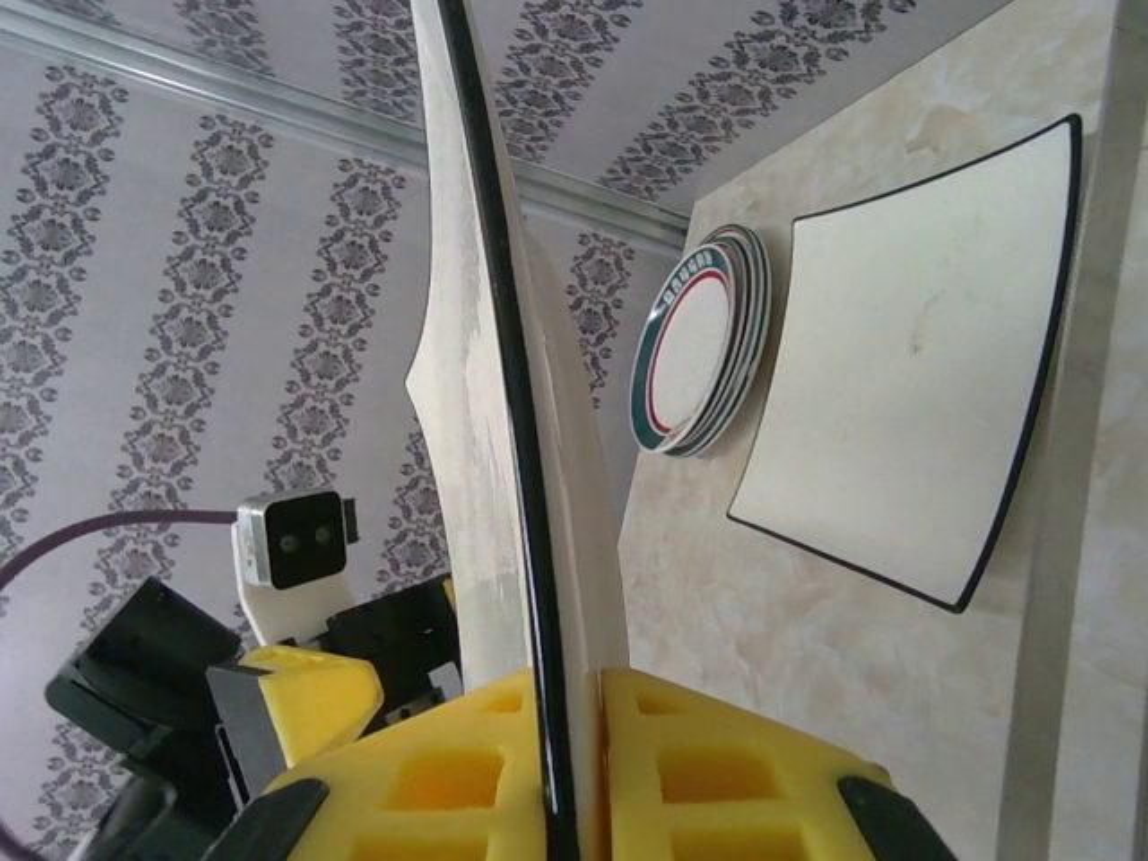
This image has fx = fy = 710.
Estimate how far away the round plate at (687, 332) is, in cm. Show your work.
True size ≈ 17.9 cm
Edge pixels: (647, 447), (717, 247)
Size in the image = √((717 - 647)² + (447 - 247)²) = 212 px
Distance = focal length · true size / size in the image = 710 · 17.9 / 212 = 59.9 cm
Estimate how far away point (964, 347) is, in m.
0.353
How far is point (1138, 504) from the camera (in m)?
0.256
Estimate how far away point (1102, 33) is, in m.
0.315
